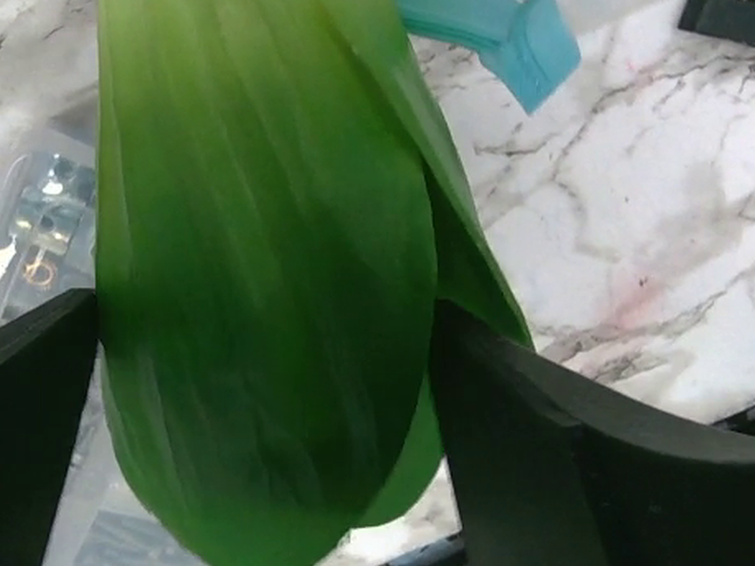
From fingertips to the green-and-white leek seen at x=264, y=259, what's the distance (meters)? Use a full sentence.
The separation between the fingertips and the green-and-white leek seen at x=264, y=259 measures 0.036m.

